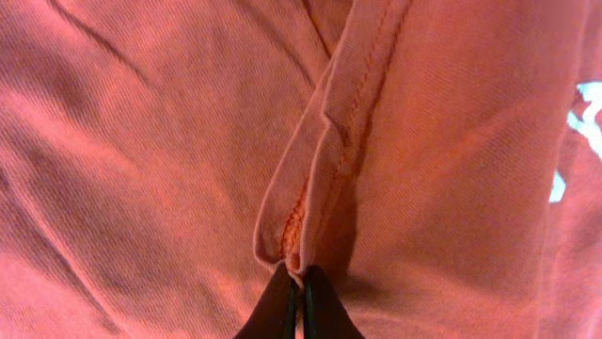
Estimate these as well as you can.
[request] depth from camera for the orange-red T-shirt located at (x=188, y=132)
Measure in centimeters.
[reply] The depth of the orange-red T-shirt located at (x=188, y=132) is 8.9 cm.
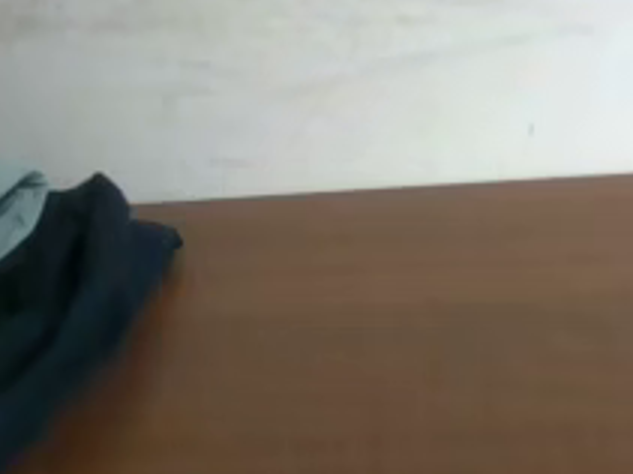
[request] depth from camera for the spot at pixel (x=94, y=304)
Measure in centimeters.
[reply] The depth of the spot at pixel (x=94, y=304) is 44.2 cm.
